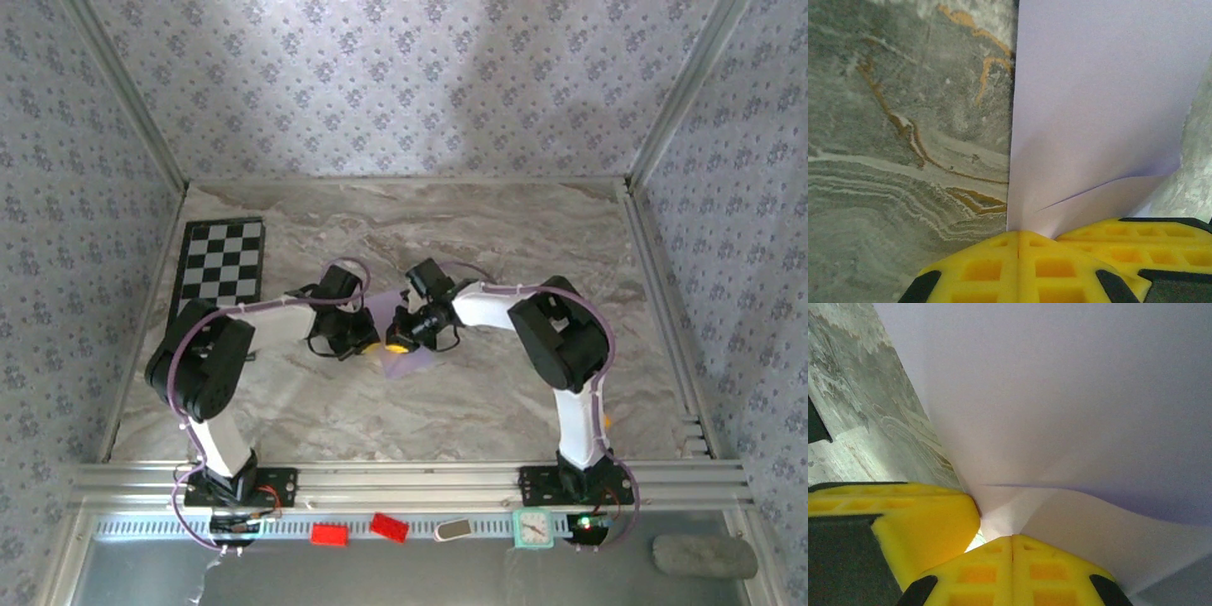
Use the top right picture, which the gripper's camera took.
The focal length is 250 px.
Question: Tell me which way, left or right, the TCP should go for the paper near (x=1098, y=94).
Answer: right

Question: Forward distance along the tool axis, fingertips to the paper near (x=1098, y=94) (millimetres)? Digits only.
Answer: 13

